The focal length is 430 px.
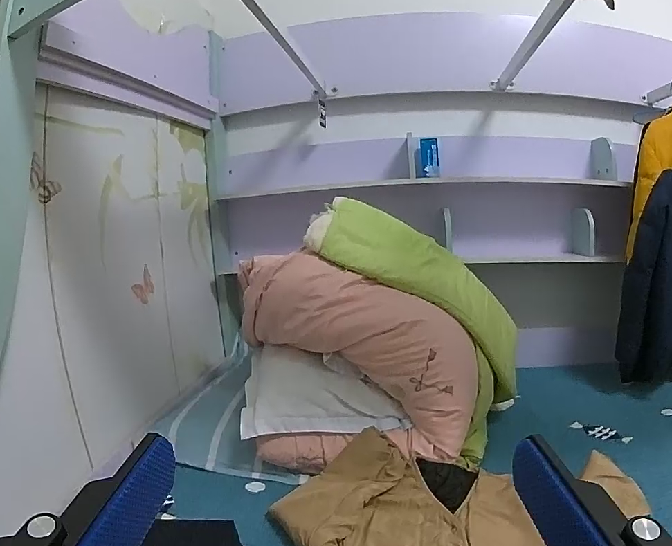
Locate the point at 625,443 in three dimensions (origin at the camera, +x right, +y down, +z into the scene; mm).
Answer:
(672, 375, 754)

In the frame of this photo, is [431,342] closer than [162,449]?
No

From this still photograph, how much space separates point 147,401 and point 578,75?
1571 millimetres

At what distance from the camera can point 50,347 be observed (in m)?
0.64

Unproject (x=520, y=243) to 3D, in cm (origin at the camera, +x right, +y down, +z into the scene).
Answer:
(55.8, -10.0, 120.0)

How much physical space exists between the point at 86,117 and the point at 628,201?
1.47 meters

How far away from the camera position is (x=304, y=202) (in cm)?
132.4

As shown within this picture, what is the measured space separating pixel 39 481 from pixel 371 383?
0.68 m

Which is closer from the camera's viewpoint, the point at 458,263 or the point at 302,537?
the point at 302,537

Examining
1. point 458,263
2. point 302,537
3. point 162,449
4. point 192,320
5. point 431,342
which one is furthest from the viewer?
point 192,320

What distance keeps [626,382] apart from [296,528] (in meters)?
1.01

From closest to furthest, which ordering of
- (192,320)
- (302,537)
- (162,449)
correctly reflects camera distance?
1. (162,449)
2. (302,537)
3. (192,320)

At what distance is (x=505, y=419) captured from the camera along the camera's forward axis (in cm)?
96.9

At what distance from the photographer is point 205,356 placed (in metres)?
1.24

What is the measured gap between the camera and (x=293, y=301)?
838mm

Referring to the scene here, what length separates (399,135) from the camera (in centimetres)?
126.9

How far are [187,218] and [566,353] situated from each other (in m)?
1.28

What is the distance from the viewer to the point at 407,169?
1.26 m

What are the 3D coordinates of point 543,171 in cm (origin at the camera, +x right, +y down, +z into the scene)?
(63.6, -32.6, 117.7)

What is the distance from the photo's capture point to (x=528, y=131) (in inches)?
46.78

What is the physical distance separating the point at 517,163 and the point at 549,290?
41.6 cm

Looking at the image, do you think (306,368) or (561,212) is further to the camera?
(561,212)

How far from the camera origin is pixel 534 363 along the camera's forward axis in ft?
4.22
